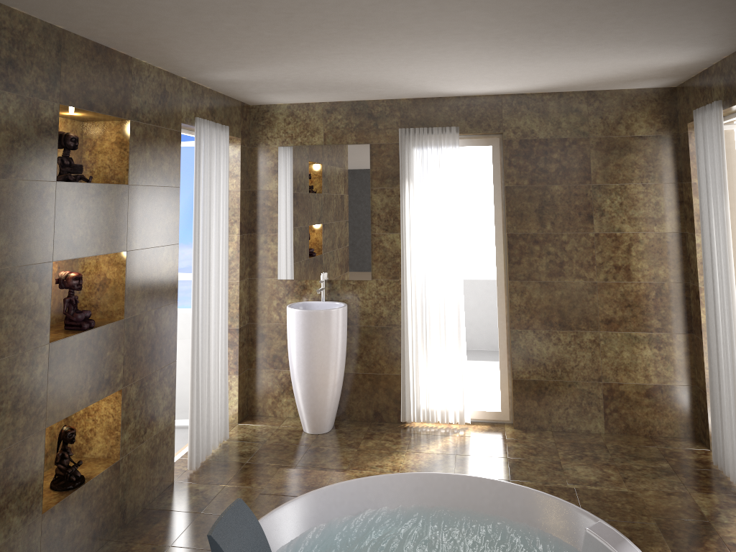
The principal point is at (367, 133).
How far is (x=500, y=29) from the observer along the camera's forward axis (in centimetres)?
301

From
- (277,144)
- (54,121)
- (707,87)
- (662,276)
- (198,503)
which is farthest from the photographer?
(277,144)

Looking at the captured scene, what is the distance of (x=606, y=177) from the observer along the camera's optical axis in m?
4.64

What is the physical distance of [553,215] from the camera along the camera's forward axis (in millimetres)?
4683

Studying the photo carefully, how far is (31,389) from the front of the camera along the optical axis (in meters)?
2.63

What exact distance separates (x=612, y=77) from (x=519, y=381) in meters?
2.31

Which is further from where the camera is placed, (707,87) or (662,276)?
(662,276)

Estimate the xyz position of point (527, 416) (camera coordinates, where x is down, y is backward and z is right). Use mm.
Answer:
(2083, -4565, 1170)

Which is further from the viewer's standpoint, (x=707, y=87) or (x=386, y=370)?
(x=386, y=370)

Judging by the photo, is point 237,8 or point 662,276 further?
point 662,276

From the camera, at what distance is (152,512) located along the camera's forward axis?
340cm

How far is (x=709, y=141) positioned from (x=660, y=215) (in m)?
0.89

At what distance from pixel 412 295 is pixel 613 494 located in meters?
1.90

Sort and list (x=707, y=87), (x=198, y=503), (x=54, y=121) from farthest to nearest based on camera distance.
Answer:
(x=707, y=87), (x=198, y=503), (x=54, y=121)

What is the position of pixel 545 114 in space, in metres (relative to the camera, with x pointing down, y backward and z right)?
(-0.14, -4.77, 1.36)

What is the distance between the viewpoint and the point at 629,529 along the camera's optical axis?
2.93m

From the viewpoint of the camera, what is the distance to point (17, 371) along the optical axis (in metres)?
2.56

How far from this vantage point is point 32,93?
8.84 ft

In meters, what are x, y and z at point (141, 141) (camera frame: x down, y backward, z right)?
(0.05, -3.55, -1.29)

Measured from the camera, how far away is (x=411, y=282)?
15.7 feet

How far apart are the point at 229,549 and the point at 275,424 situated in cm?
224

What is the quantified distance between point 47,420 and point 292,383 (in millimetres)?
2127

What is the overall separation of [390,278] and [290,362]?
3.19 feet
